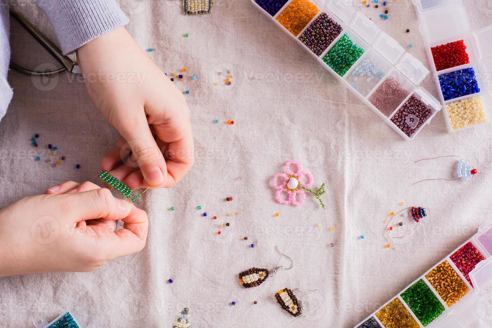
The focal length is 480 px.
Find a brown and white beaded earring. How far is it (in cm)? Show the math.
Position in the image: (259, 274)
Endpoints: (241, 282), (292, 259)
Apparent size = √((292 - 241)² + (282 - 259)²) = 56 px
True size ≈ 5.3 cm
Distance = focal length × true size / apparent size = 480 × 5.3 / 56 = 45.4 cm
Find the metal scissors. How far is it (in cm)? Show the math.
Position in the image: (47, 46)
Endpoints: (9, 9), (74, 73)
Apparent size = √((74 - 9)² + (73 - 9)²) = 91 px
True size ≈ 8.3 cm
Distance = focal length × true size / apparent size = 480 × 8.3 / 91 = 43.8 cm
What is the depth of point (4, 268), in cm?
38.4
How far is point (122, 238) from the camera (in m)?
0.40
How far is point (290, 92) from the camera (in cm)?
46.1
